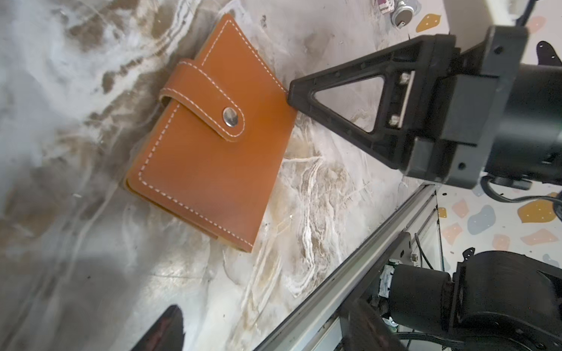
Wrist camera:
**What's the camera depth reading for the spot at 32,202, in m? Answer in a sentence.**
From the viewpoint of this photo, the spot at 32,202 is 0.088 m away.

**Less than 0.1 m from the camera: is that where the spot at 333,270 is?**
No

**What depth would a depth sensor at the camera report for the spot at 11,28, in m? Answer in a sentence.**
From the viewpoint of this photo, the spot at 11,28 is 0.085 m away.

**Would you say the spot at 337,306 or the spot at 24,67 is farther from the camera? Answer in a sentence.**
Between the spot at 337,306 and the spot at 24,67, the object deeper in the scene is the spot at 337,306.

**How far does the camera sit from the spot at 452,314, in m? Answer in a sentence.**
Looking through the camera, the spot at 452,314 is about 0.249 m away.

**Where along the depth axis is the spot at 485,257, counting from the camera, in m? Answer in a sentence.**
The spot at 485,257 has a depth from the camera of 0.253 m.

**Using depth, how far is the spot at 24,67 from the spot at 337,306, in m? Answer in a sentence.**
As the crow flies, the spot at 24,67 to the spot at 337,306 is 0.259 m.

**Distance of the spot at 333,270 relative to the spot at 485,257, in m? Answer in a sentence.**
The spot at 485,257 and the spot at 333,270 sit about 0.146 m from each other.

